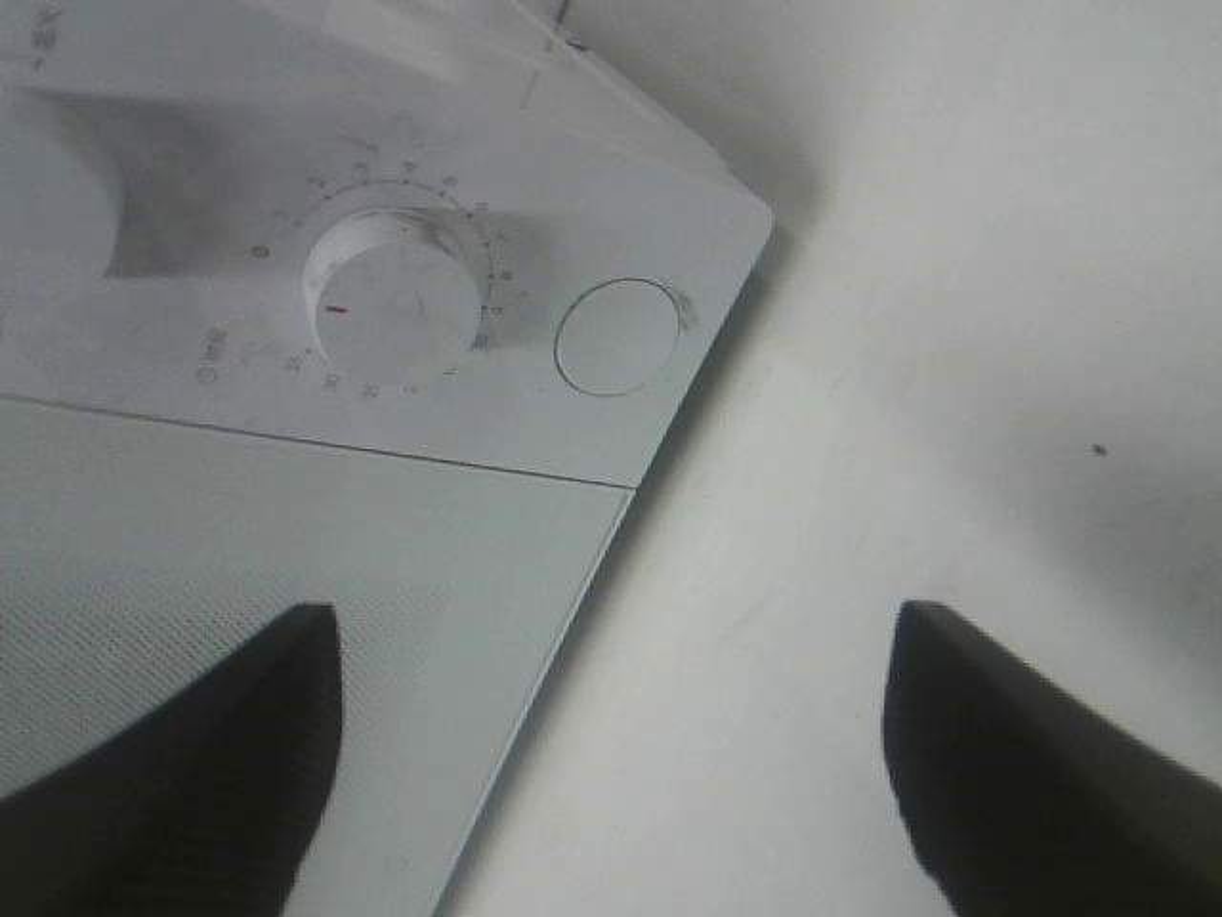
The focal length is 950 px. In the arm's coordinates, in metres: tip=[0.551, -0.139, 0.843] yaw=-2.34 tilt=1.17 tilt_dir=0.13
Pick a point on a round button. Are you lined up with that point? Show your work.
Round button: pixel (617, 339)
Spot straight below the gripper: (1102, 668)
Offset right in the image: about -0.098 m
Offset up in the image: about 0.084 m
Image right, in the arm's axes = (cos(yaw), sin(yaw)) = (cos(-2.34), sin(-2.34)) = (-0.696, -0.718)
Image up, in the arm's axes = (-sin(yaw), cos(yaw)) = (0.718, -0.696)
Move = offset right * image right + offset up * image up = -0.098 * (-0.696, -0.718) + 0.084 * (0.718, -0.696) = (0.129, 0.012) m
Goal = tip + move = (0.551, -0.139) + (0.129, 0.012) = (0.680, -0.127) m
Distance to move = sqrt(0.129^2 + 0.012^2) = 0.130 m
Lined up (within 0.02 m)? 0.130 >= 0.02, so no
